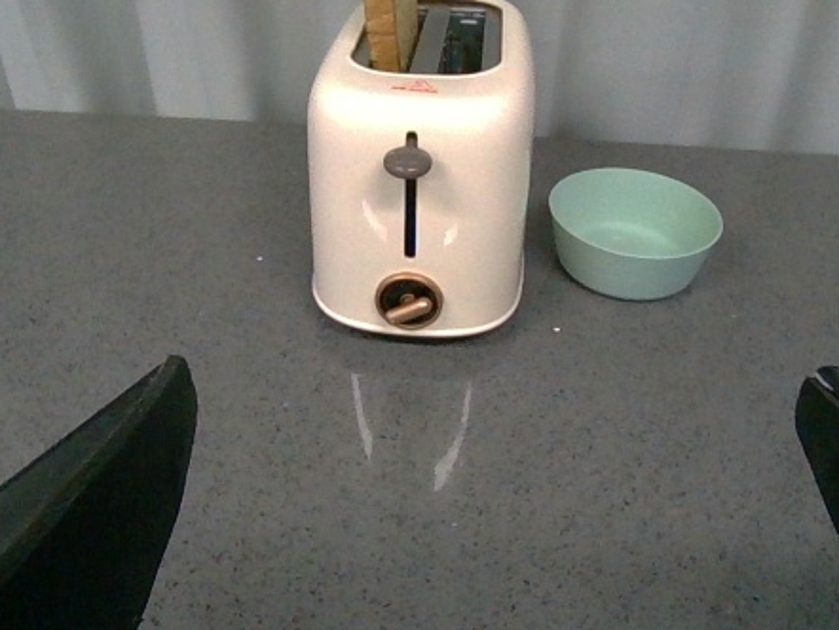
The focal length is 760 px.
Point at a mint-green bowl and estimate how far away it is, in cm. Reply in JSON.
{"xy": [636, 232], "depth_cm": 58.3}
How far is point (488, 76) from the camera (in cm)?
41.5
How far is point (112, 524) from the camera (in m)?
0.079
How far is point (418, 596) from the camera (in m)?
0.329
